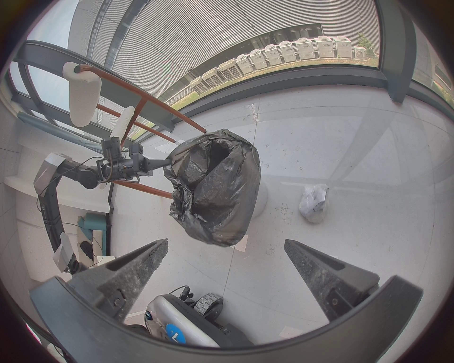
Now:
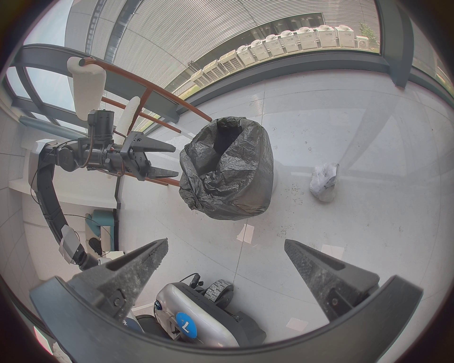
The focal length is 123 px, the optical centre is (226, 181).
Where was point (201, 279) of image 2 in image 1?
[191, 291]
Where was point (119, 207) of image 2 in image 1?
[112, 212]
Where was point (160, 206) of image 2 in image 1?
[152, 215]
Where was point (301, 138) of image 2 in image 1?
[292, 157]
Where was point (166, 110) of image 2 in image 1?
[161, 118]
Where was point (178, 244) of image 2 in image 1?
[169, 254]
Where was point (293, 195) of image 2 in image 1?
[282, 214]
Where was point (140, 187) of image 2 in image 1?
[133, 193]
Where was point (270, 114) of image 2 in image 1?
[263, 131]
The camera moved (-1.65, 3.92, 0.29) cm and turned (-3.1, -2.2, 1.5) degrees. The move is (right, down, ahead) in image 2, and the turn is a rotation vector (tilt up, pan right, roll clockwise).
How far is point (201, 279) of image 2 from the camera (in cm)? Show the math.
Match in image 1: (191, 291)
Lens distortion: too large to triangulate
Estimated depth ≈ 54.5 cm
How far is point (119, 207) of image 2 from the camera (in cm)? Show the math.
Match in image 1: (112, 212)
Lens distortion: too large to triangulate
Estimated depth ≈ 220.1 cm
